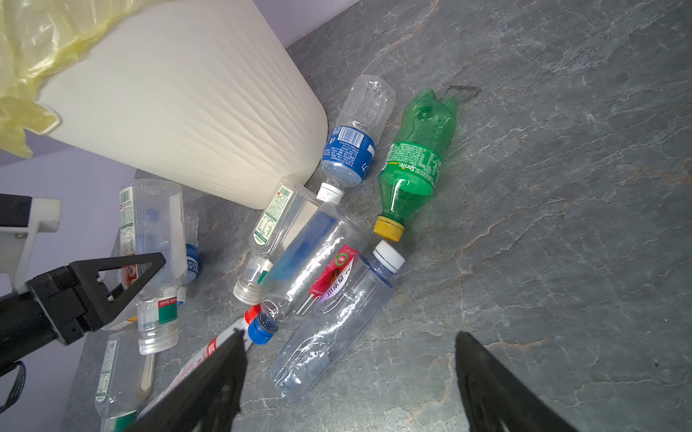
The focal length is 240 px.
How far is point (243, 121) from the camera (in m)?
0.26
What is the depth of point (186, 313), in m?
0.43
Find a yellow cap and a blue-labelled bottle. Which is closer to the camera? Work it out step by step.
Yellow cap: pixel (387, 228), depth ≈ 25.3 cm
Blue-labelled bottle: pixel (368, 105), depth ≈ 30.2 cm
Comparison: 25.3 < 30.2
Closer: yellow cap
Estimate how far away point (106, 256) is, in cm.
65.1
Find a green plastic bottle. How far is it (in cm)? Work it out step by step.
Pixel: (409, 173)
Opposite edges: (386, 238), (437, 99)
Size in the image = √((437 − 386)² + (238 − 99)²) = 148 px
Physical size ≈ 14.8 cm
Depth = focal length × physical size / size in the image = 240 × 14.8 / 148 = 24.0 cm
